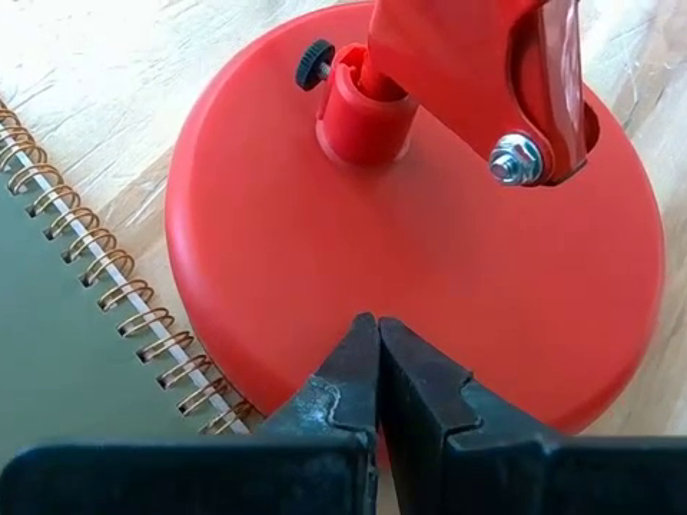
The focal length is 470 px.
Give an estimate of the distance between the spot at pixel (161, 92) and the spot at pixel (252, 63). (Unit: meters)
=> 0.039 meters
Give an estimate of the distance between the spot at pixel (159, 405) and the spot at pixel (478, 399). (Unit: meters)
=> 0.093 meters
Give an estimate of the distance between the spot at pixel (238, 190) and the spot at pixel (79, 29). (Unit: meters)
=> 0.096 meters
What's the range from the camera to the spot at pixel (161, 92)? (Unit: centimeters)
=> 15.8 centimeters
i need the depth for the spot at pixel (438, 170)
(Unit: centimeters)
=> 14.3 centimeters
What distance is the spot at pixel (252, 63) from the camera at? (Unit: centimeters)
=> 14.2 centimeters
